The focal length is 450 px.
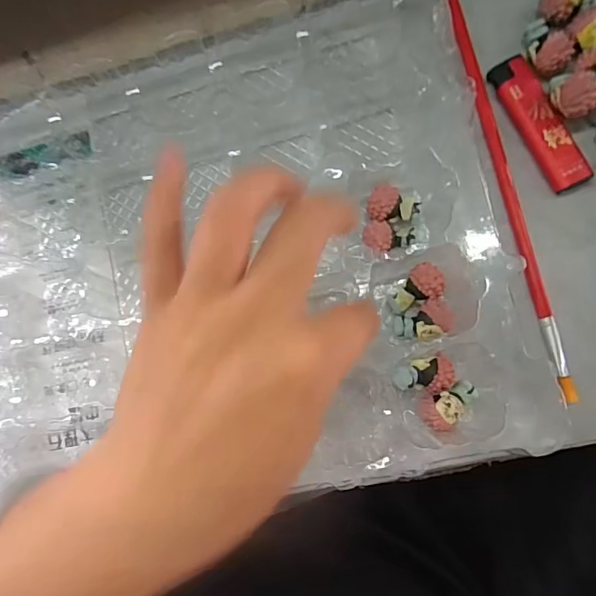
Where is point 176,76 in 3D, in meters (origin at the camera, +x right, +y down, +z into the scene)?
(-0.077, -0.136, 0.289)

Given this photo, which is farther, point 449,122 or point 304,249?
point 449,122

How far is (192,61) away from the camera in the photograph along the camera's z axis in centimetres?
29.0

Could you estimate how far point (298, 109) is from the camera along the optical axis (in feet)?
0.940

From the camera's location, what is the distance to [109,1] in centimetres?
32.2

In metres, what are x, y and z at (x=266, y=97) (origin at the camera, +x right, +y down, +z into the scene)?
(-0.021, -0.121, 0.289)

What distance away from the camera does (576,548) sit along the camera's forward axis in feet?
1.270

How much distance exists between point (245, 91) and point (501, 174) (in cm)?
15.7

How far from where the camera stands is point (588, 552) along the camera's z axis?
389 mm

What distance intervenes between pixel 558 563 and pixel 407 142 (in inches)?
14.37

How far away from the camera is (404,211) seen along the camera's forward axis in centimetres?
25.5

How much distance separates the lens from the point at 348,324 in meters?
0.145

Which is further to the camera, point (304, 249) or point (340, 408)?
point (340, 408)

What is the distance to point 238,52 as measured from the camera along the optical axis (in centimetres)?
29.4

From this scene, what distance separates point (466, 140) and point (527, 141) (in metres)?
0.031

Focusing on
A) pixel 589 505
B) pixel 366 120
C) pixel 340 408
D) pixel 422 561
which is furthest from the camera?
pixel 589 505

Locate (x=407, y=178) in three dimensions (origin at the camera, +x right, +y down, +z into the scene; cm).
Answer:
(6.1, -6.6, 27.1)

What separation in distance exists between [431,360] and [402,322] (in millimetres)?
25

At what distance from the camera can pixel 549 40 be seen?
263 millimetres

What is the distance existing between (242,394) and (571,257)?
0.702 feet

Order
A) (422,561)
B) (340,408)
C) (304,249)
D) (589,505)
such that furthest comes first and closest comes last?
(589,505)
(422,561)
(340,408)
(304,249)

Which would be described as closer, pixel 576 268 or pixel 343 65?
pixel 576 268

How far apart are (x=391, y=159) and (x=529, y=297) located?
4.21 inches
